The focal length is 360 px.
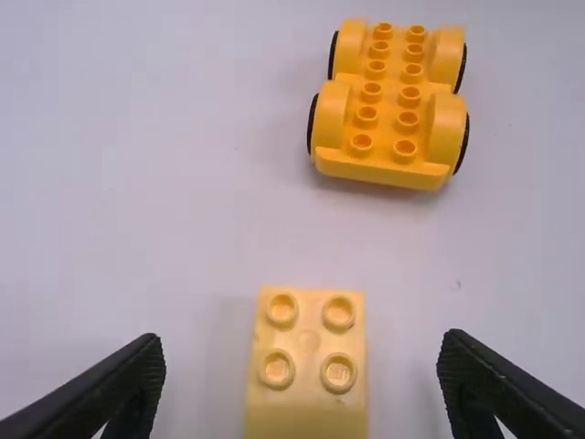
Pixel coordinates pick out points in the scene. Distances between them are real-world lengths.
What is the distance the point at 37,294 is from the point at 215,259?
0.067 meters

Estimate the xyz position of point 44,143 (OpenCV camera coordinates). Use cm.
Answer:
(-12.7, -4.0, 17.5)

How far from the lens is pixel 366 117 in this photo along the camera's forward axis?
0.483 feet

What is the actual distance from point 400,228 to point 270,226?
0.171ft

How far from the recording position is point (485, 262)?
132mm

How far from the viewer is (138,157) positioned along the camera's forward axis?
167 mm

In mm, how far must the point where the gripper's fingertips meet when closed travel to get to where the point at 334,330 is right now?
12

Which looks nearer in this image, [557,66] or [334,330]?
[334,330]

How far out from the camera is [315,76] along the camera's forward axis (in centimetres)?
19.5

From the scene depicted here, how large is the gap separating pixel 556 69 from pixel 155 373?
236 millimetres

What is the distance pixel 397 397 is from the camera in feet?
0.358

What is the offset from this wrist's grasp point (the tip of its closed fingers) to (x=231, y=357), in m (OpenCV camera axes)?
(-0.023, 0.010, 0.023)

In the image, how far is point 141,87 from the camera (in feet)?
0.643

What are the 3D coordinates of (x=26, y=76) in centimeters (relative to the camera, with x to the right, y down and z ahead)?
(-15.9, -8.5, 20.5)

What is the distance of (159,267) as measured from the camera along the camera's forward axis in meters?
0.136

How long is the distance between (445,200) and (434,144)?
0.029 meters

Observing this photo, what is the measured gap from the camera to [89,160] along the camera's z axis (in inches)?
6.59

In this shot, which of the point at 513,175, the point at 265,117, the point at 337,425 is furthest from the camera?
the point at 265,117

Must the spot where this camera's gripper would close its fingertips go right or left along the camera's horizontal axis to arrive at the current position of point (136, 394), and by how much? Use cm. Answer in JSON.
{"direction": "left", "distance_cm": 3.8}

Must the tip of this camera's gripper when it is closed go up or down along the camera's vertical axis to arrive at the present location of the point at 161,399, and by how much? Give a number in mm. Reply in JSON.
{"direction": "down", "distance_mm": 21}

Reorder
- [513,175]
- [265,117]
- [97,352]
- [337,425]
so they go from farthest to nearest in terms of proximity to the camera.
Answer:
[265,117], [513,175], [97,352], [337,425]

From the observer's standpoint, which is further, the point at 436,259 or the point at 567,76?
the point at 567,76

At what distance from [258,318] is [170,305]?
0.137 feet

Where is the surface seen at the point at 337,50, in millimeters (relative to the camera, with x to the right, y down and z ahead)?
(17, -79, 164)

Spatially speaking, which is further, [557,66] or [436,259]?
[557,66]

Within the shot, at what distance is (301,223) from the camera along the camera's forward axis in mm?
144

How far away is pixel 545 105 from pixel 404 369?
15.2 centimetres
